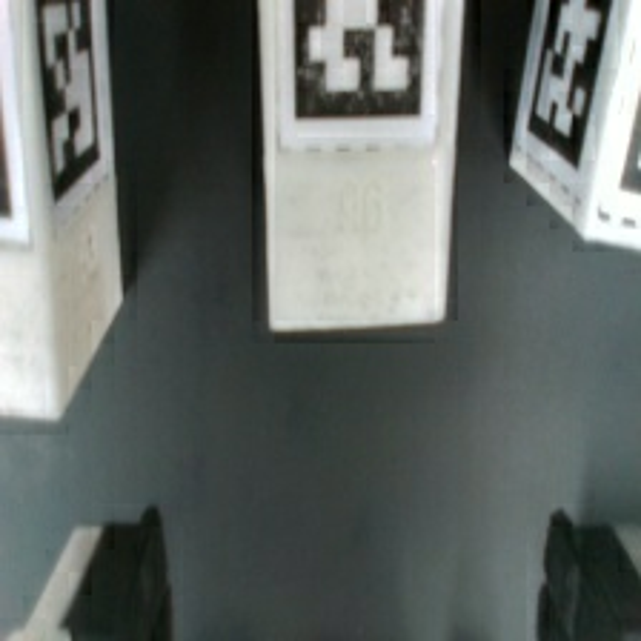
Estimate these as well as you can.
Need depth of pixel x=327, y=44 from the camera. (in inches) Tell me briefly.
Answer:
Approximately 2.7 inches.
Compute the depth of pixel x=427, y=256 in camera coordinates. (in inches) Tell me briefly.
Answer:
Estimated at 3.0 inches.
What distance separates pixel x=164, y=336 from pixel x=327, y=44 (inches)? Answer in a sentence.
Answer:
It's about 2.5 inches.
